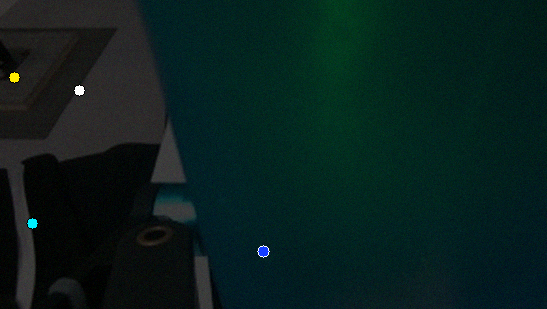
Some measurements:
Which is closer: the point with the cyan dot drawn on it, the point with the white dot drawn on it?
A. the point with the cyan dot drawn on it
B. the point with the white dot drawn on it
A. the point with the cyan dot drawn on it

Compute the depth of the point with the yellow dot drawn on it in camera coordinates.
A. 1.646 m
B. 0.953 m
A. 1.646 m

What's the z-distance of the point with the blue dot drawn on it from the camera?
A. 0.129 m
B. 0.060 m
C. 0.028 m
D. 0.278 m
B. 0.060 m

